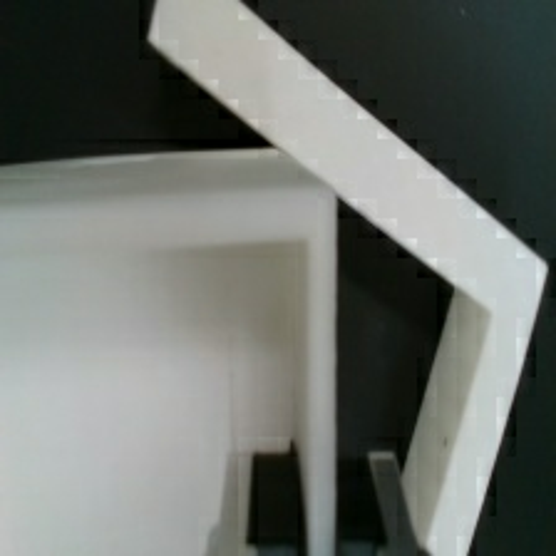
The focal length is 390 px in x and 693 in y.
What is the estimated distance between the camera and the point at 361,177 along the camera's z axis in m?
0.15

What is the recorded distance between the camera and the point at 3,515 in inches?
5.31

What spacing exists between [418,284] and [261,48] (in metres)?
0.10

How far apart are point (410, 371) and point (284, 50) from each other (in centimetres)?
10.9

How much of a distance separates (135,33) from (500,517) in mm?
225

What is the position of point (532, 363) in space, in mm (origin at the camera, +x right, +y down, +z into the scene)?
(129, 26, 203)

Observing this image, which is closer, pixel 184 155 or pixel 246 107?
pixel 246 107

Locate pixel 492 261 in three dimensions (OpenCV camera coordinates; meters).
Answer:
(0.087, -0.003, 0.163)

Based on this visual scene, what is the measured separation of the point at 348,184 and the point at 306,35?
0.05 meters

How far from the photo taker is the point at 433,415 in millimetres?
188

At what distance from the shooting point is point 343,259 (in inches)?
7.31

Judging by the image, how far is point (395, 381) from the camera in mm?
195

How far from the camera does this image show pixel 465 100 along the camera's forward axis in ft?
0.60

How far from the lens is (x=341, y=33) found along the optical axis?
17.4 cm

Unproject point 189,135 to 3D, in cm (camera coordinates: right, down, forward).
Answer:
(-4.0, -3.4, 17.2)

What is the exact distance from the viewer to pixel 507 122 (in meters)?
0.19

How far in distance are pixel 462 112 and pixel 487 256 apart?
4.4 centimetres

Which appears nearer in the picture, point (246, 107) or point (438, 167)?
point (246, 107)

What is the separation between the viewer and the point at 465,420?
0.552 feet
